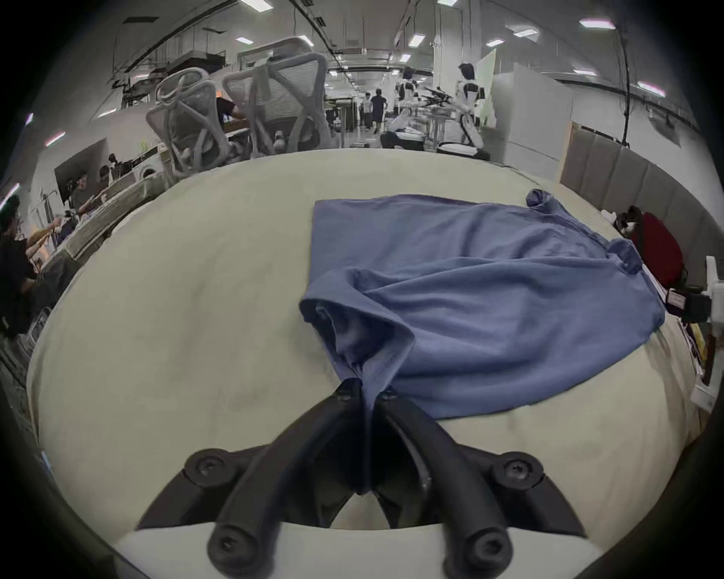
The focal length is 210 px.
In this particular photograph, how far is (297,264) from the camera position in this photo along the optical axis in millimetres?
209

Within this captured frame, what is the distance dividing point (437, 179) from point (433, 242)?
0.297 m

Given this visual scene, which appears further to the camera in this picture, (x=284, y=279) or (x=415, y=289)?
(x=284, y=279)

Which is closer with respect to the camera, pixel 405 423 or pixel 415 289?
pixel 405 423

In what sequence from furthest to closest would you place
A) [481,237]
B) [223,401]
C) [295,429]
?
[481,237]
[223,401]
[295,429]

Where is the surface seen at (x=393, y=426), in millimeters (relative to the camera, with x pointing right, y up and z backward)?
(12, -51, -70)

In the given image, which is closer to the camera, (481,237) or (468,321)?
(468,321)

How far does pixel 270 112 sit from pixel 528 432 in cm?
125.7

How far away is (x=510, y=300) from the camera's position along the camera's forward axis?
151 mm

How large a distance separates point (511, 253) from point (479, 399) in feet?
0.596

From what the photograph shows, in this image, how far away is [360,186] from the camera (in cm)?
37.3

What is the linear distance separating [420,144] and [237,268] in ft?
12.142

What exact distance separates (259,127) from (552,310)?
126.1 cm

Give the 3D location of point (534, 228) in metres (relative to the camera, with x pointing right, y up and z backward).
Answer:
(0.265, 0.094, -0.253)

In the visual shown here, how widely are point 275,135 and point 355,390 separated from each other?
1.170m

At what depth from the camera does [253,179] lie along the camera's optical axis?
468mm

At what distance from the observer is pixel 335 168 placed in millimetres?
485

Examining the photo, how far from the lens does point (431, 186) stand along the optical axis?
392mm

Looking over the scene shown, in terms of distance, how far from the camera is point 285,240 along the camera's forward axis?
24.2 centimetres

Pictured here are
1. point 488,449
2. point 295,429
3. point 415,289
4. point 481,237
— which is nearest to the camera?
point 295,429

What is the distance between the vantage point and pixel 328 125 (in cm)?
90.7

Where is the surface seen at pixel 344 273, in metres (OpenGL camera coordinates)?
(-0.014, 0.013, -0.163)

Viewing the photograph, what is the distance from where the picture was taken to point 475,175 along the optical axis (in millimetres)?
501
